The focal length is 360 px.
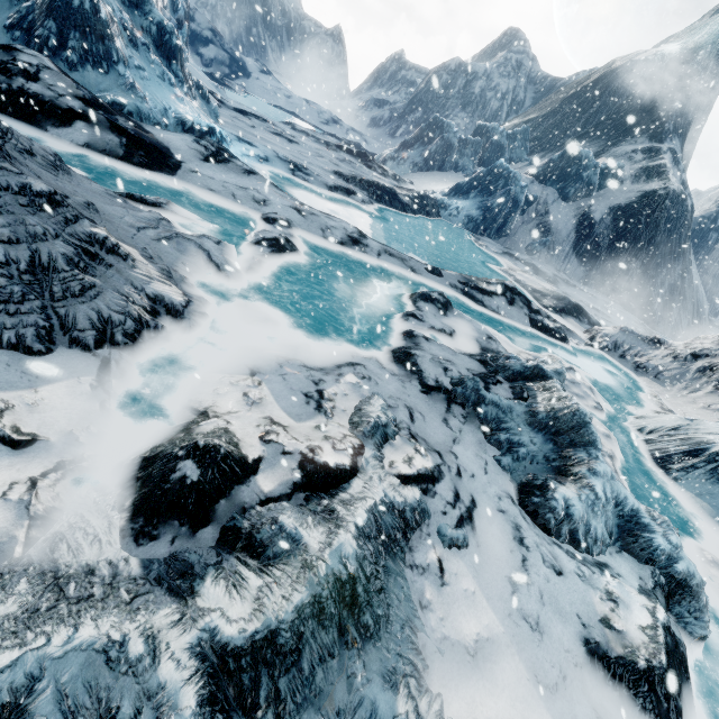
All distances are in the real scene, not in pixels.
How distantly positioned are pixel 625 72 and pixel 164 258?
6333 centimetres

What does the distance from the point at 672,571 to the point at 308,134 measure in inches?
1445

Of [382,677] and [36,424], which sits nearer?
[382,677]

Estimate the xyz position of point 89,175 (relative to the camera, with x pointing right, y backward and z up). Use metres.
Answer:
(-6.28, -8.36, 4.27)

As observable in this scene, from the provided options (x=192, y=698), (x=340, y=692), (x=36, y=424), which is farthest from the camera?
(x=36, y=424)

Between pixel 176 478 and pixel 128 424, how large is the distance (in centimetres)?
136

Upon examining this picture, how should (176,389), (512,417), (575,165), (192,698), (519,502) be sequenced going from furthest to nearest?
(575,165), (512,417), (519,502), (176,389), (192,698)

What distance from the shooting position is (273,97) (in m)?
55.1

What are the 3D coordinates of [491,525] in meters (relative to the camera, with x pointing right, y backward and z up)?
(1.78, -4.86, -2.24)

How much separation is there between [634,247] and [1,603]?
42.4 metres

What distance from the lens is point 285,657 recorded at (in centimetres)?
255

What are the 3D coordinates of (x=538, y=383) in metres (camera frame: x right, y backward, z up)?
(3.68, -7.39, -0.50)

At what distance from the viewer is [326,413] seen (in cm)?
490

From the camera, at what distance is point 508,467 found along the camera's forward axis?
589cm

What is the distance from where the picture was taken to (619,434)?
397 inches

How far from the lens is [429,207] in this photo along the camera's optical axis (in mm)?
28125

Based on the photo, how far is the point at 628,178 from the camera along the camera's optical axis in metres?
37.1

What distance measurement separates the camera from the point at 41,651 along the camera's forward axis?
2.01 metres

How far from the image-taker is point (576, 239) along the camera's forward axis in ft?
109

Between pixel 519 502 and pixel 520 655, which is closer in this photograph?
pixel 520 655

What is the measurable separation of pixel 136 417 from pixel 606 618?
595 cm

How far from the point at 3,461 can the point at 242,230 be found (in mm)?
8328

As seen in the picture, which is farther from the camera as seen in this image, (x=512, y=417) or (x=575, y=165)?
(x=575, y=165)
